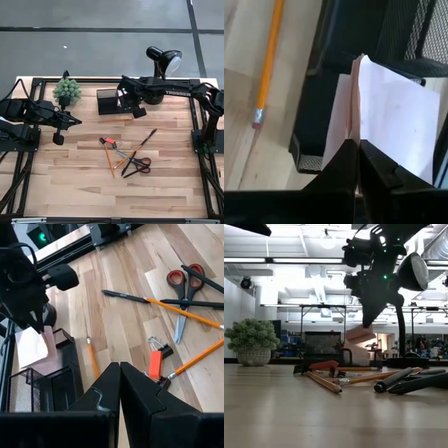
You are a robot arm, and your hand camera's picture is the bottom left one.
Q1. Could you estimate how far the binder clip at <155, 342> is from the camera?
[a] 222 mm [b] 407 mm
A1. b

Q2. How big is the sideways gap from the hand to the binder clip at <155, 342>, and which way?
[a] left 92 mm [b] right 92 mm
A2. b

